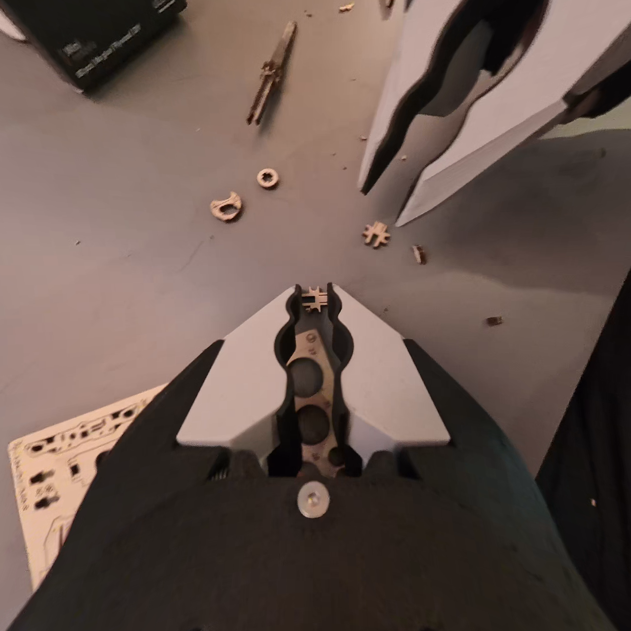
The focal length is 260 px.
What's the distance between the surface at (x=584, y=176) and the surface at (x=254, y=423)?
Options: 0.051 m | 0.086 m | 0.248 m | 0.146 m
0.248 m
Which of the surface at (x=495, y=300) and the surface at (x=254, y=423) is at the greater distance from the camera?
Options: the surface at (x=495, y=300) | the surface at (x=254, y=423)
the surface at (x=495, y=300)
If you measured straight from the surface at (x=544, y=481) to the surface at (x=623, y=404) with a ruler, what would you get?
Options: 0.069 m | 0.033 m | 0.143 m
0.069 m
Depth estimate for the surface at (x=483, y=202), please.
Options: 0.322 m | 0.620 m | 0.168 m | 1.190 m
0.168 m
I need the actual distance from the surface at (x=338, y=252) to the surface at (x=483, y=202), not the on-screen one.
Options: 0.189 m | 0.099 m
0.099 m
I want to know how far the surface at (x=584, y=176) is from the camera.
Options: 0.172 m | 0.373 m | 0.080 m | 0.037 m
0.172 m
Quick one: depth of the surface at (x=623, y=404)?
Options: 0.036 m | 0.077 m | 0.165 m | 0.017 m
0.165 m
